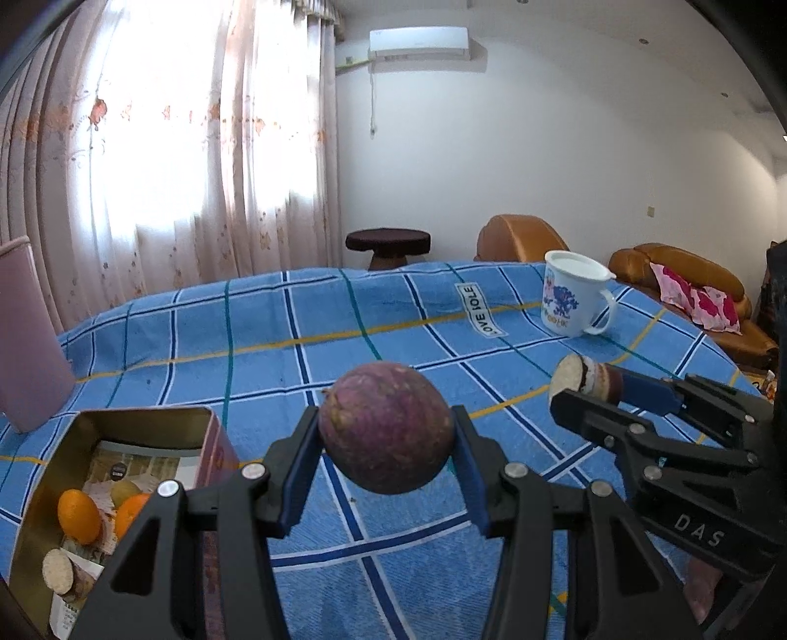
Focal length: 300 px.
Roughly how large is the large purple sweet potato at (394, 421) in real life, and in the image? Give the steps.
Physical size ≈ 4.2 cm
Opposite edges: (336, 465), (437, 390)
Size in the image = √((437 - 336)² + (465 - 390)²) = 126 px
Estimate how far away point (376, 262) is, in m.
2.04
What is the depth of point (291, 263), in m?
1.90
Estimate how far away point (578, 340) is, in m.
0.34
